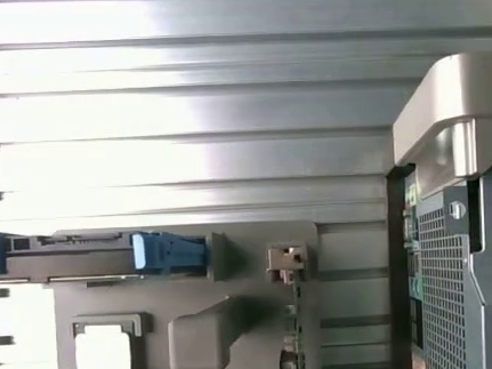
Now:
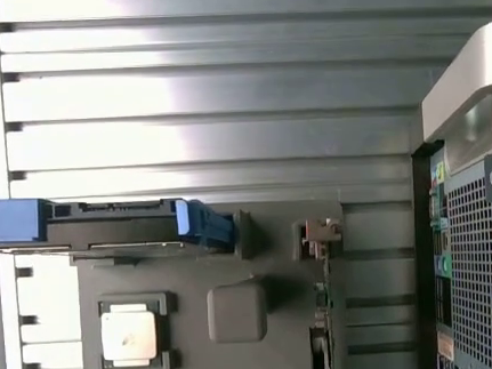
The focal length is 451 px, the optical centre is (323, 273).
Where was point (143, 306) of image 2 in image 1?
[118, 328]
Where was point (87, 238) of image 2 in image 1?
[46, 270]
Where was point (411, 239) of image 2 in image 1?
[386, 259]
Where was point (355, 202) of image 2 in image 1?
[331, 222]
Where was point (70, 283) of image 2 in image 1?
[45, 304]
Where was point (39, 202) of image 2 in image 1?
out of view
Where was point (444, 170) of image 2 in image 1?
[416, 193]
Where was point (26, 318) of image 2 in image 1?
[2, 338]
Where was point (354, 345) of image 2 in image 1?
[329, 365]
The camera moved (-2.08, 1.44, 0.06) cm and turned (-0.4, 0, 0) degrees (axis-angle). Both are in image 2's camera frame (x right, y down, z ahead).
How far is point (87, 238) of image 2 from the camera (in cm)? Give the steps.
Match in image 1: (46, 270)
Lens distortion: small
Without the rotation = (46, 270) rotated by (0.4, 0, 0) degrees = (46, 267)
Shift in x = 46 − 87 = -41 px
Pixels from centre = 46 − 323 = -277 px
Depth = (focal length × move right − pixels from centre × move ahead) / shift = (451 × (-2.08) − (-277) × 0.06) / (-41) = (-938.08 − (-16.62)) / (-41) = -921.46 / (-41) = 22.5 cm
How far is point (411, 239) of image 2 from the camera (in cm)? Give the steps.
Match in image 1: (386, 259)
Lens distortion: small
Without the rotation = (386, 259) rotated by (0.4, 0, 0) degrees = (386, 256)
Shift in x = 386 − 411 = -25 px
Pixels from centre = 386 − 323 = 63 px
Depth = (focal length × move right − pixels from centre × move ahead) / shift = (451 × (-2.08) − 63 × 0.06) / (-25) = (-938.08 − 3.78) / (-25) = -941.86 / (-25) = 37.7 cm
